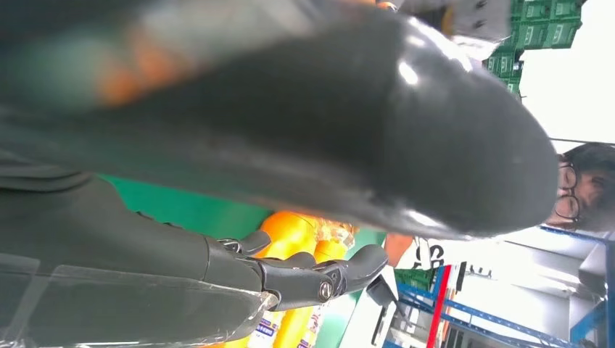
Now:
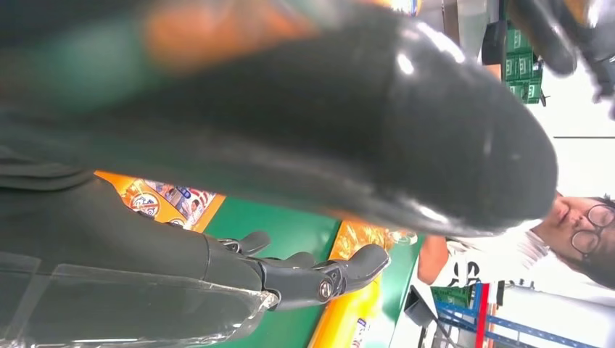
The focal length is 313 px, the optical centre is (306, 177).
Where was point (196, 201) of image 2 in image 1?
hidden
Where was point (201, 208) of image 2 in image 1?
hidden
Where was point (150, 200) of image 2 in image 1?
hidden
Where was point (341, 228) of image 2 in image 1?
hidden
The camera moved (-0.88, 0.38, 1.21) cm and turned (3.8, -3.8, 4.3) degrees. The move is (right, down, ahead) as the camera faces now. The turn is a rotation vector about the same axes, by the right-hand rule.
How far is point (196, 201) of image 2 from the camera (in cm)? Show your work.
In image 1: hidden, so can't triangulate
Depth ≈ 20.6 cm
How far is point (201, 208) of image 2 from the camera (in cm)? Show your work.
In image 1: hidden, so can't triangulate
Depth ≈ 21.1 cm
